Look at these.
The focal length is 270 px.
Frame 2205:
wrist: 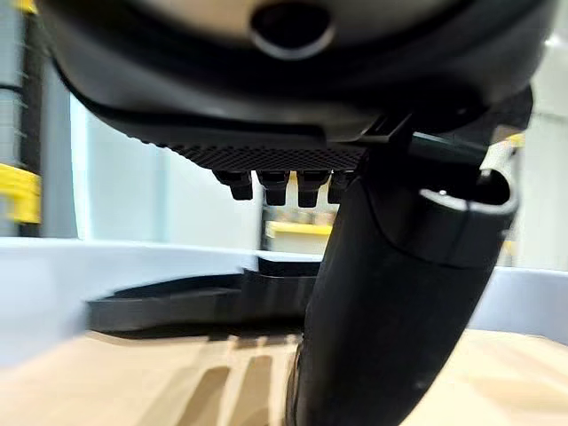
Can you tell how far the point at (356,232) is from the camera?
6.5 cm.

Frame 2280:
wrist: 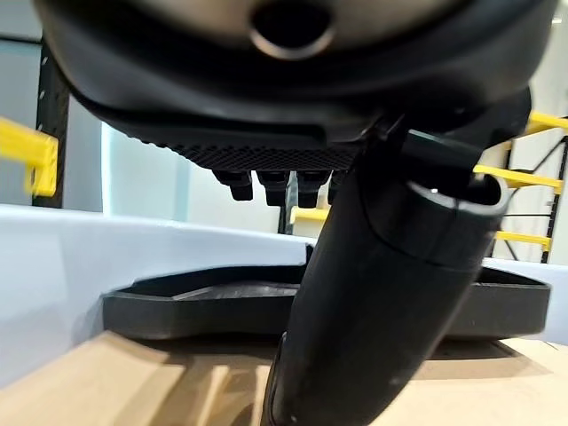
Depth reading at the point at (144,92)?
5.5 cm.

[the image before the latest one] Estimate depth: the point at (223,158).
8.2 cm.

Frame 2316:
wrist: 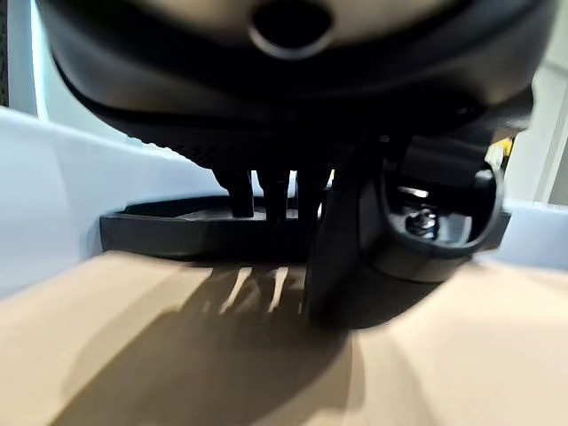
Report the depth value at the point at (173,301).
13.1 cm.

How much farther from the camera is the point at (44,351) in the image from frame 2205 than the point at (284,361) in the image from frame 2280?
10.8 cm.

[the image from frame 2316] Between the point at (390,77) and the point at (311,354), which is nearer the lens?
The point at (390,77).

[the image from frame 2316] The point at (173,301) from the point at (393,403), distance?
10.3 cm.

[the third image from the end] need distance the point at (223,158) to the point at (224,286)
21.8 cm.

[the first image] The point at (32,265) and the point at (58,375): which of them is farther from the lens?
The point at (32,265).

